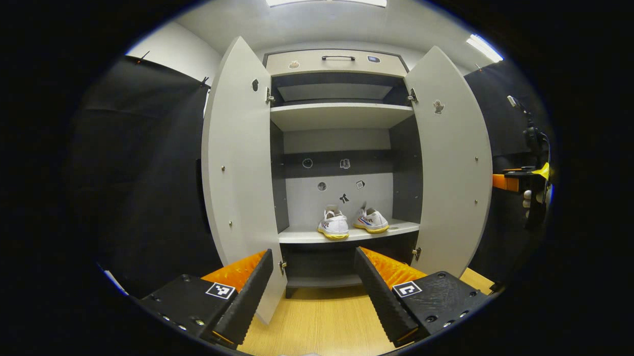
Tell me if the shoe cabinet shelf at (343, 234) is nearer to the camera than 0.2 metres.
Nope
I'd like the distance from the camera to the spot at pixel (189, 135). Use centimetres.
69.1 centimetres.
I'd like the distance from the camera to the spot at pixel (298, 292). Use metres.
About 0.485 metres from the camera.
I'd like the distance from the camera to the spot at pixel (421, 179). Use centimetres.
42.1 centimetres, roughly.
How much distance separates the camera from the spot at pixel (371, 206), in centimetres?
About 68.4 centimetres.
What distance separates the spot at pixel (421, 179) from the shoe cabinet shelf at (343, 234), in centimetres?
29.7 centimetres
